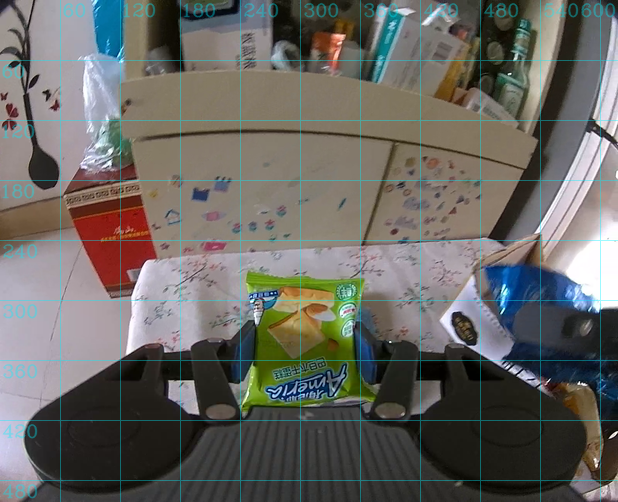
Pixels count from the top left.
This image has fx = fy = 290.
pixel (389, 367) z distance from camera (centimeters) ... 8.0
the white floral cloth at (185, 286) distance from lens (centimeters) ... 29.0
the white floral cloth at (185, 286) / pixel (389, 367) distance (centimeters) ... 26.0
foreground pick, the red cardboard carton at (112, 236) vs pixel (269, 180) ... pixel (269, 180)
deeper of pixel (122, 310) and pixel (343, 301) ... pixel (122, 310)
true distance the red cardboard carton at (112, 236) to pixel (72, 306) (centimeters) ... 27.3
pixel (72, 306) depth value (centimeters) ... 53.4
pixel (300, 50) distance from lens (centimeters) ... 24.4
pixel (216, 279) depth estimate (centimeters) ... 30.6
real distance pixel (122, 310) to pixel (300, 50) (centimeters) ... 62.2
